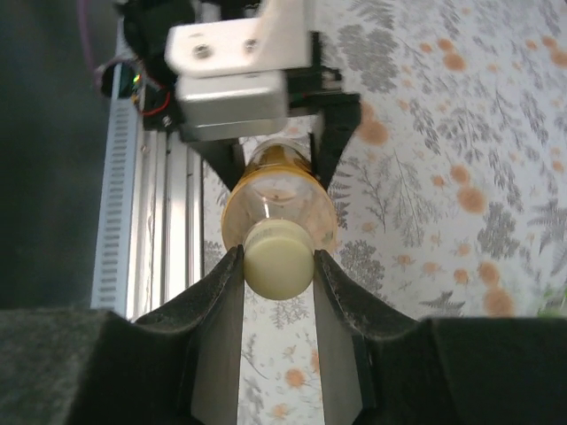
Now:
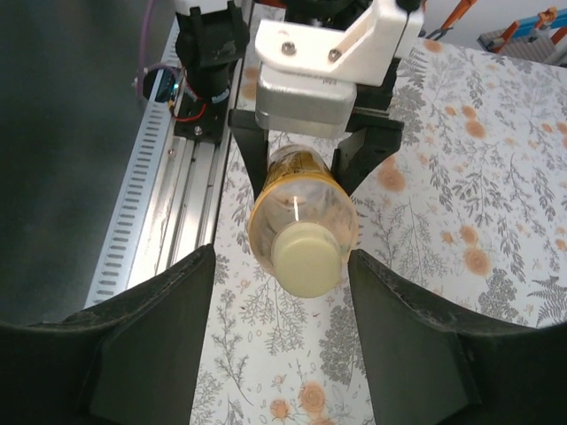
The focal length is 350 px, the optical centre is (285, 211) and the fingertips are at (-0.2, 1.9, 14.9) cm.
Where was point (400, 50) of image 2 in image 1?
[316, 20]
